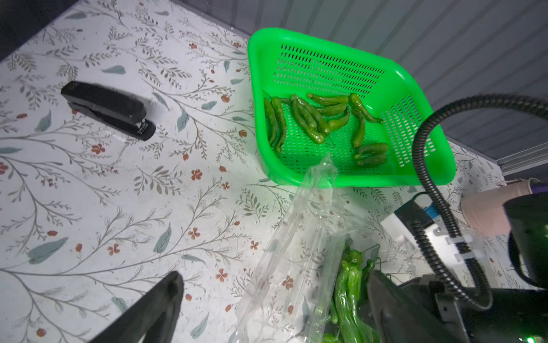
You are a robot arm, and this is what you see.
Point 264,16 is 1.3 in above the table.
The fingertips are 7.2 in off the table.
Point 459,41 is 6.4 in above the table.
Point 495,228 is 1.5 in above the table.
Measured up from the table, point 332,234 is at 0.0 in.
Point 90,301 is 0.0 in above the table.
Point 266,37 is 3.6 in above the table.
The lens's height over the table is 11.2 in.
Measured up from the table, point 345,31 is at 3.3 in.
